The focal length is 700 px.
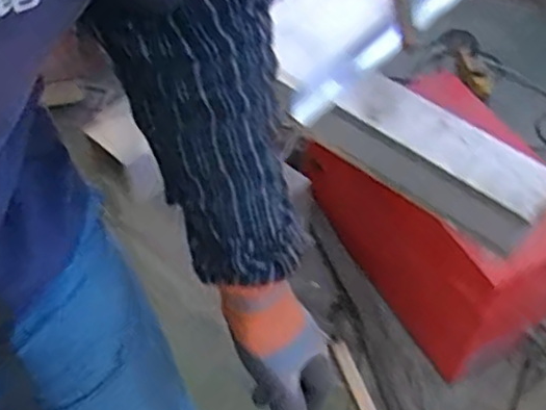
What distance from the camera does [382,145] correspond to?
0.982m

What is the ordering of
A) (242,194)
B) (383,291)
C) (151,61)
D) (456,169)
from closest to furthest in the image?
(151,61), (242,194), (456,169), (383,291)

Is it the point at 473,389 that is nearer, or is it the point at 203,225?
the point at 203,225

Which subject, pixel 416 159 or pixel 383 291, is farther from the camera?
pixel 383 291

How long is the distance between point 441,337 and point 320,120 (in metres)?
0.536

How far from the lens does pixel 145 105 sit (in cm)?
48.1

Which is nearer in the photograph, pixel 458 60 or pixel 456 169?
pixel 456 169

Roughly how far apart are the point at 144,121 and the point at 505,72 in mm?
1496

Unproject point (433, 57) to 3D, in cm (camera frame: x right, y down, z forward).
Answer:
(42.3, -38.8, 183.6)

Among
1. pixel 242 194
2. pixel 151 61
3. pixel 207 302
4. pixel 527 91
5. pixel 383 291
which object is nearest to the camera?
pixel 151 61

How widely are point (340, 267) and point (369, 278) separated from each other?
2.52 inches

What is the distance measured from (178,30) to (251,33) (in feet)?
0.154

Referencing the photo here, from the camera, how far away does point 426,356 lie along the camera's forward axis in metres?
1.307

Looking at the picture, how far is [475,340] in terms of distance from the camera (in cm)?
129.1

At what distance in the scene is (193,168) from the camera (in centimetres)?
49.1

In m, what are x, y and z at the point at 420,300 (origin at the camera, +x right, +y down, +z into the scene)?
(0.290, 0.187, 1.346)

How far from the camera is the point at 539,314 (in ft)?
4.301

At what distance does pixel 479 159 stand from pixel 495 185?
47 mm

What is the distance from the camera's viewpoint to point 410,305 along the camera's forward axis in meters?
1.352

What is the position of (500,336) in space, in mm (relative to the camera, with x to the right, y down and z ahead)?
(433, 250, 1289)

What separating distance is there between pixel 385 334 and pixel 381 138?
49.3cm

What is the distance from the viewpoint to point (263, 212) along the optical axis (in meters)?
0.512

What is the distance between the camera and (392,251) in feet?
4.576
